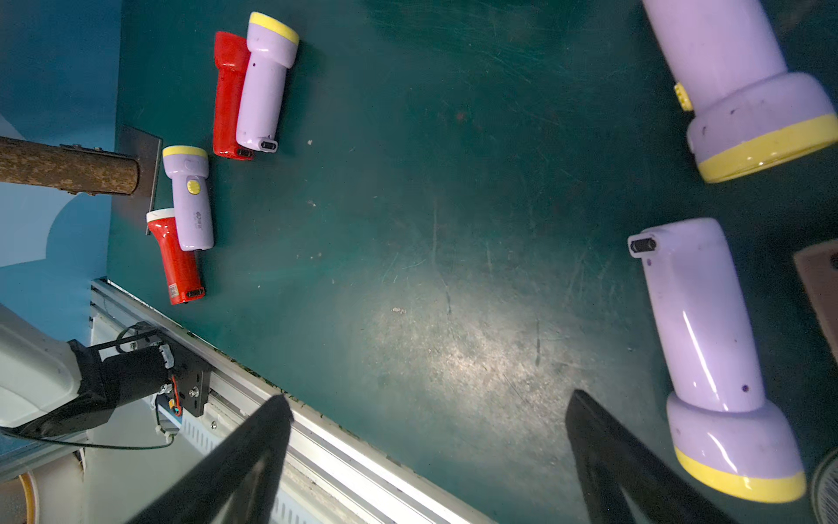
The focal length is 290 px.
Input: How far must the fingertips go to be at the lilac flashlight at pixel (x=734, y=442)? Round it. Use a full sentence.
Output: The gap from the gripper tips to the lilac flashlight at pixel (x=734, y=442) is around 15 cm.
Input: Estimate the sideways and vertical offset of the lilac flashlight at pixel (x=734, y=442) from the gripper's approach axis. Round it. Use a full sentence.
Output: The sideways and vertical offset from the gripper's axis to the lilac flashlight at pixel (x=734, y=442) is 14 cm right and 5 cm down.
